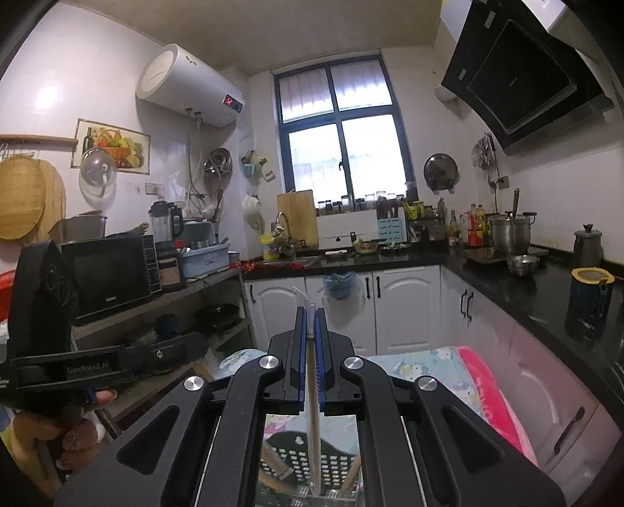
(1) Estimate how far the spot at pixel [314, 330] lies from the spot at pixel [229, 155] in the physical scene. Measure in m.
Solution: Measured in 3D, the distance from the spot at pixel [229, 155] to the spot at pixel [314, 330] is 1.9 meters.
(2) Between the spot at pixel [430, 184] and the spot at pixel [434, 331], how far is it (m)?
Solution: A straight line from the spot at pixel [434, 331] to the spot at pixel [430, 184] would be 1.1 meters long.
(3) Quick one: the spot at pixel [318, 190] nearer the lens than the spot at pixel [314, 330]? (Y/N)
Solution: N.
